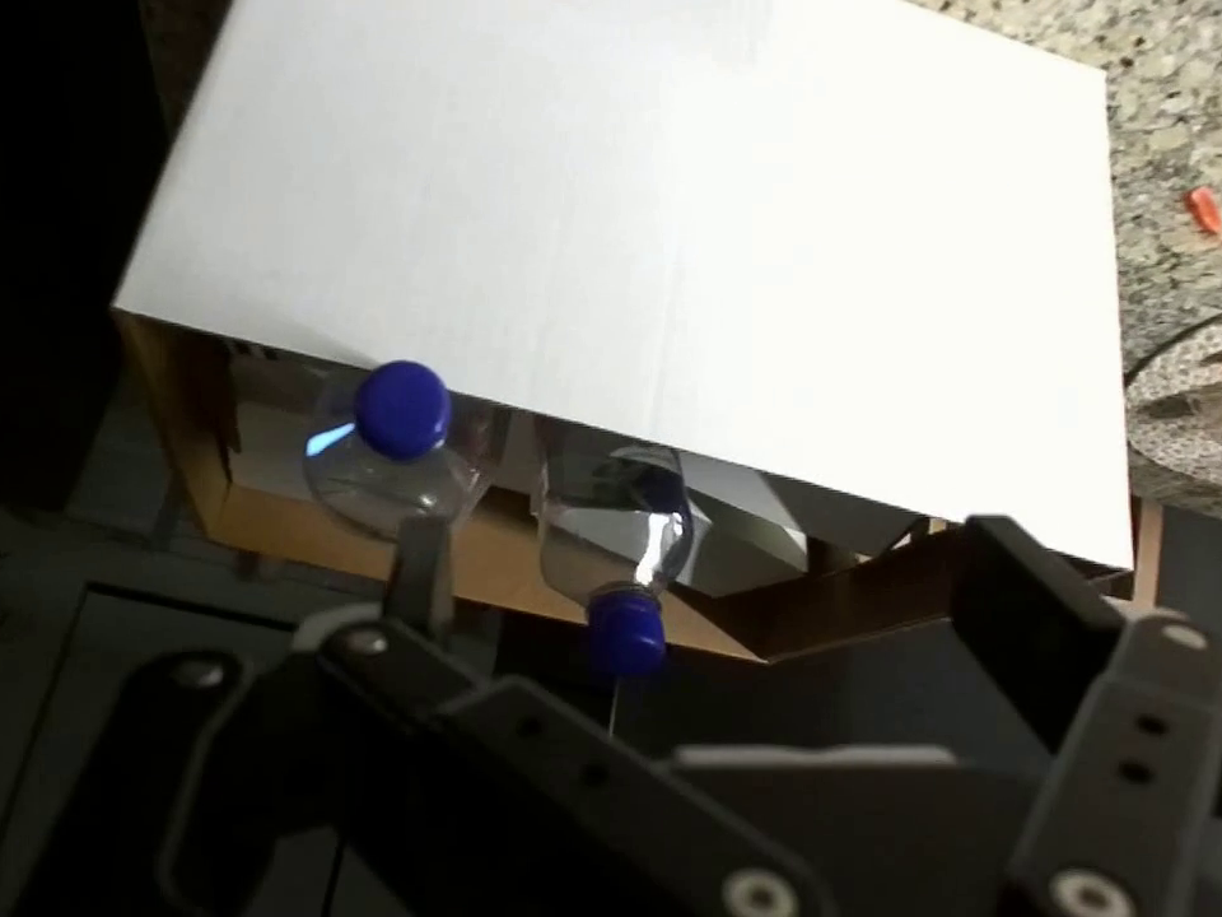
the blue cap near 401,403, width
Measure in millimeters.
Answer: Around 29 mm across.
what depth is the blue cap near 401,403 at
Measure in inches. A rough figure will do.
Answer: 11 in, roughly.
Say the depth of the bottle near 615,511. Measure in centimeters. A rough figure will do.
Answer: 40 cm or so.
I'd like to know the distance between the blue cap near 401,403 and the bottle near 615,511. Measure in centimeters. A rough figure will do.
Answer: Approximately 14 cm.
